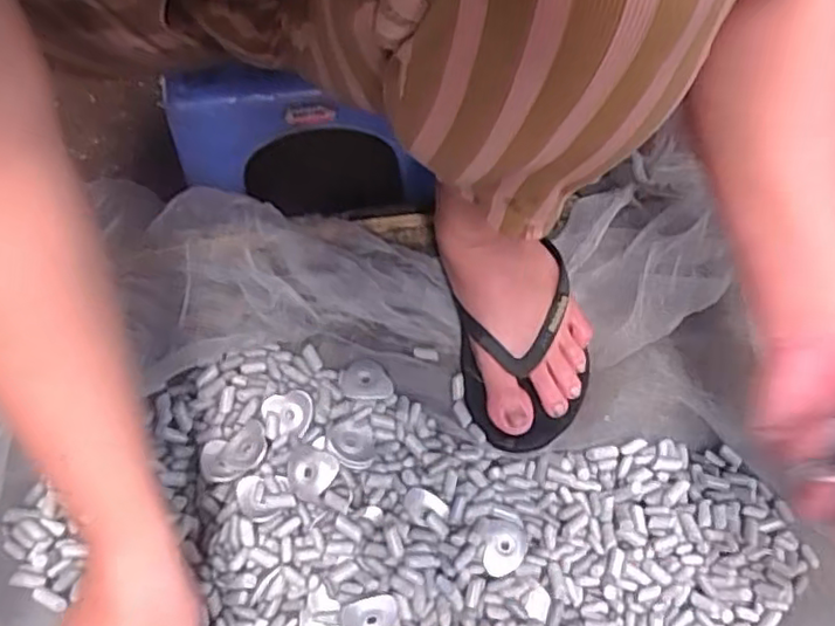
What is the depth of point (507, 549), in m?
0.497
